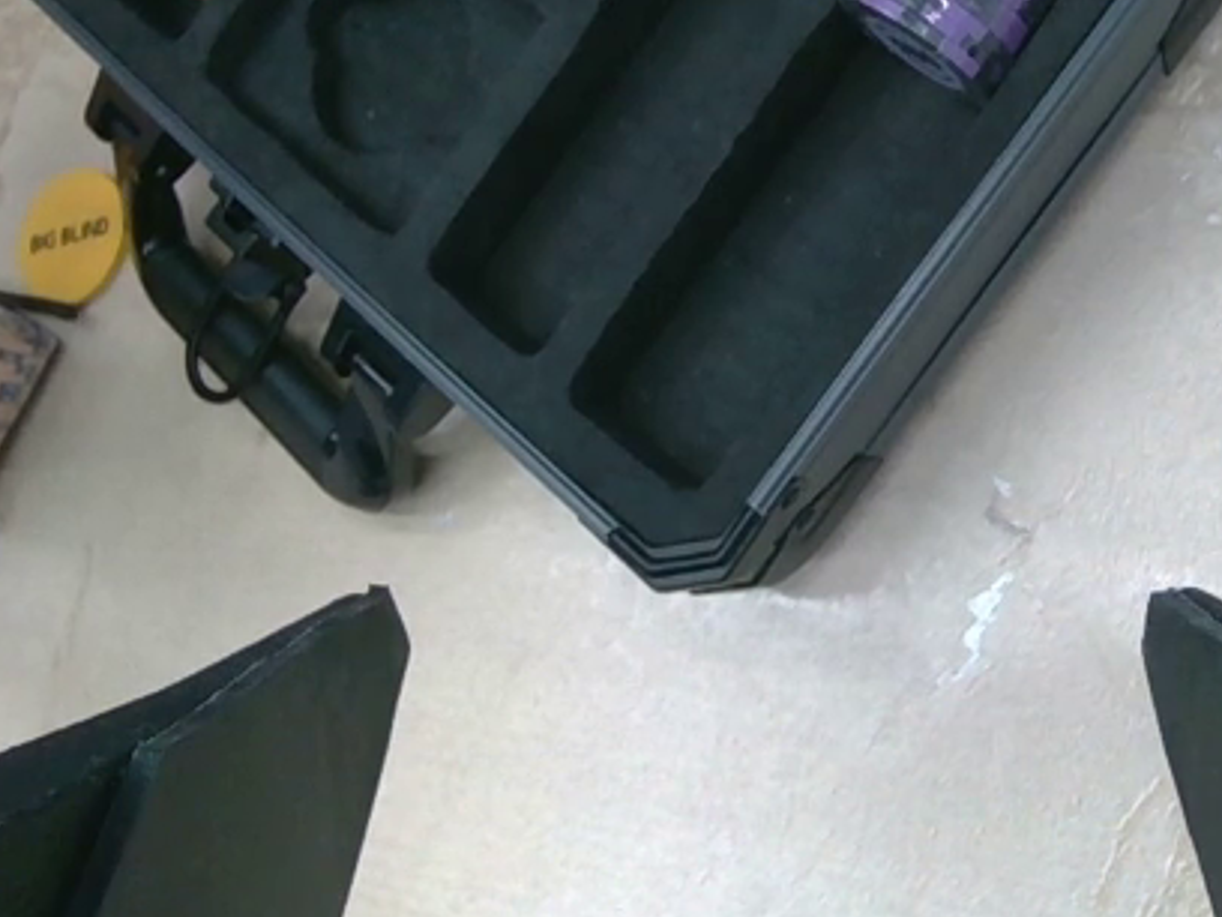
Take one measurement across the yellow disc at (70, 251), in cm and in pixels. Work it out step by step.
Actual size ≈ 4.6 cm
Opposite edges: (58, 302), (92, 168)
Size in the image = √((92 - 58)² + (302 - 168)²) = 138 px
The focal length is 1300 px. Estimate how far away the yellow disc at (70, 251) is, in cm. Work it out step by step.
Distance from the camera = focal length × actual size / size in the image = 1300 × 4.6 / 138 = 43.3 cm
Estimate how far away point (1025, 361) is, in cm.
31.0
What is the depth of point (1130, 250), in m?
0.31
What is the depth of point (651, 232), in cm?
29.3
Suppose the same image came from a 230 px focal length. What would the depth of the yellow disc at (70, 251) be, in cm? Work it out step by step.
Distance from the camera = focal length × actual size / size in the image = 230 × 4.6 / 138 = 7.7 cm
